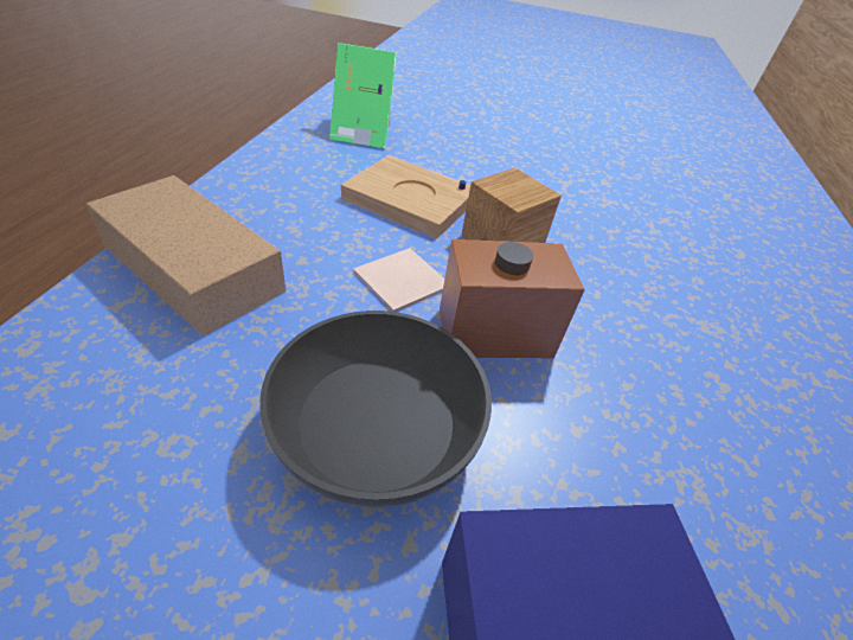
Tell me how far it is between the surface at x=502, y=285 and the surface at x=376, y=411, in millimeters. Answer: 108 mm.
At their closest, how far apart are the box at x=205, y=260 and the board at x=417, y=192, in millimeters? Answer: 122 mm.
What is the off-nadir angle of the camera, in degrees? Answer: 46 degrees.
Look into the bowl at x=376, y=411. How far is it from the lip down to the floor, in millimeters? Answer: 29 mm.
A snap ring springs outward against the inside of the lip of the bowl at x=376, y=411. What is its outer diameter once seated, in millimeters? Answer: 118 mm.
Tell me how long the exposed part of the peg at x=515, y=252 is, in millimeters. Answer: 9 mm.
